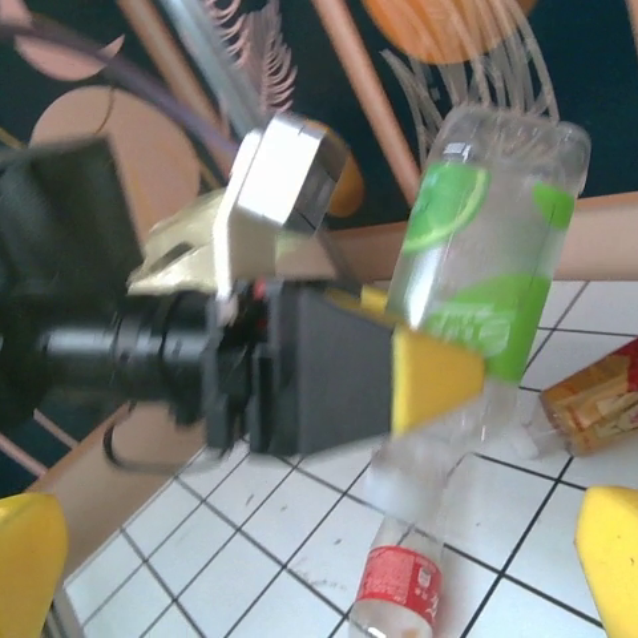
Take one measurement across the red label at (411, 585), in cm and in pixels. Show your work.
Actual size ≈ 5.8 cm
Edges: (366, 568), (439, 595)
Apparent size = sqrt((439 - 366)^2 + (595 - 568)^2) = 78 px
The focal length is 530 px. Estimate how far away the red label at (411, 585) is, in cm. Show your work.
Distance from the camera = focal length * actual size / apparent size = 530 * 5.8 / 78 = 39.4 cm
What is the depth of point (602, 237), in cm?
62.5
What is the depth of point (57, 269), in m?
0.215
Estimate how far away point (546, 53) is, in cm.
53.8
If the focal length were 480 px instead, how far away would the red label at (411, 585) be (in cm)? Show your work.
Distance from the camera = focal length * actual size / apparent size = 480 * 5.8 / 78 = 35.7 cm
